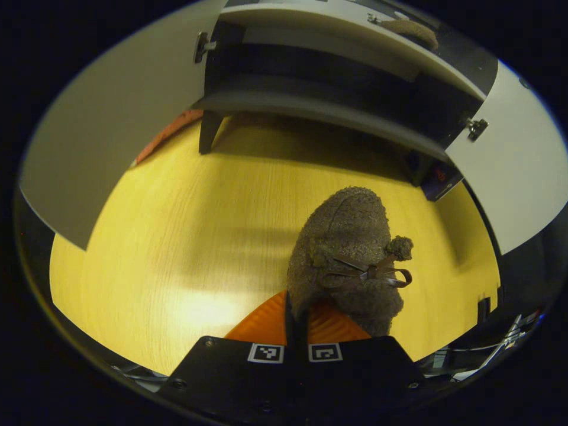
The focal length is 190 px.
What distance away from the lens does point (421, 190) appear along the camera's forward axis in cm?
30.4

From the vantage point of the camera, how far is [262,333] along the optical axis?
80 millimetres

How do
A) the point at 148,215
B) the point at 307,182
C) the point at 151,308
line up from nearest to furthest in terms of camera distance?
the point at 151,308
the point at 148,215
the point at 307,182

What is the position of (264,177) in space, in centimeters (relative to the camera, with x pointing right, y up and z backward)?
(-2.7, 5.5, -25.2)

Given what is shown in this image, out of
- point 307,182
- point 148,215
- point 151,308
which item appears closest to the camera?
point 151,308

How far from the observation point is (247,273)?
0.178 metres

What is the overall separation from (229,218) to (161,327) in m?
0.164

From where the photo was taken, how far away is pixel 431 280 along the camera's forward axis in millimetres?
197

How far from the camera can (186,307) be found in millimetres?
148

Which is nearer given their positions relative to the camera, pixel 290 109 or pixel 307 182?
pixel 290 109

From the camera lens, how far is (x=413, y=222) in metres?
0.254

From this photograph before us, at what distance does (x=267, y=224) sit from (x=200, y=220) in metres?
0.078

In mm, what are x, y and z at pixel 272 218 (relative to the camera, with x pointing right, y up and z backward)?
(-13, -7, -216)

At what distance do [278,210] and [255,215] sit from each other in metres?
0.029

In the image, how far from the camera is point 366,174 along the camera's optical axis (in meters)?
0.293

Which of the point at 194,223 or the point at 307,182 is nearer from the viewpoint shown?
the point at 194,223

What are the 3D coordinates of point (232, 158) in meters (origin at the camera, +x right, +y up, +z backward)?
(-0.077, 0.091, -0.265)

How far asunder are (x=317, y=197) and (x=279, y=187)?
0.169 feet

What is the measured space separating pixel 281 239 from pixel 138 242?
17.4cm

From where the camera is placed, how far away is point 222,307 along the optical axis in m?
0.155

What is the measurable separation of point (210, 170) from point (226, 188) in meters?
0.045

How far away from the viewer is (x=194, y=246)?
0.185 meters
